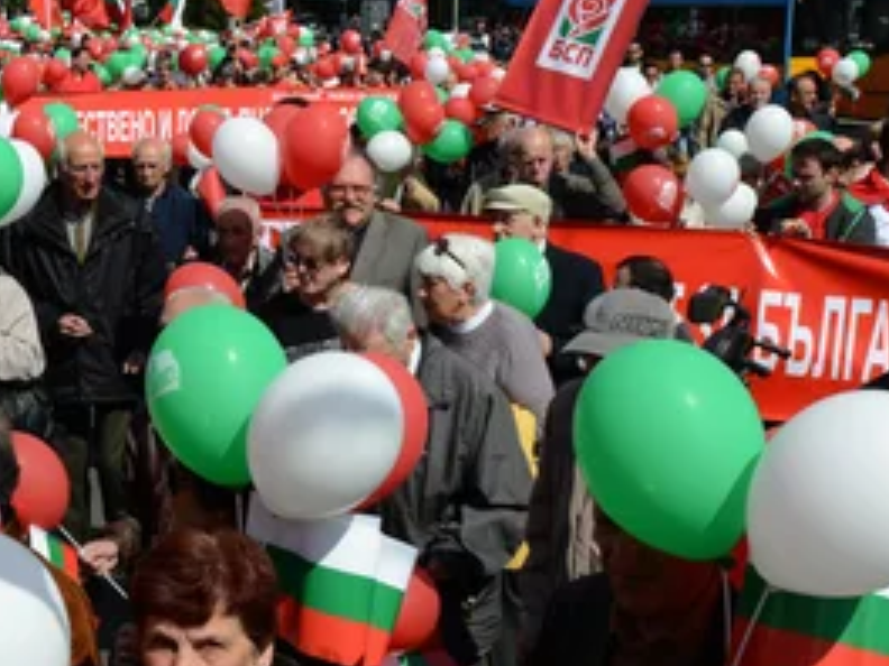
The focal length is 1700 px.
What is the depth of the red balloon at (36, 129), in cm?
914.1
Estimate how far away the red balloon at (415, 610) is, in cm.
374.2
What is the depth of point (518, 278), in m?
5.887
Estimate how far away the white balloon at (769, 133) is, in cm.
1067.2
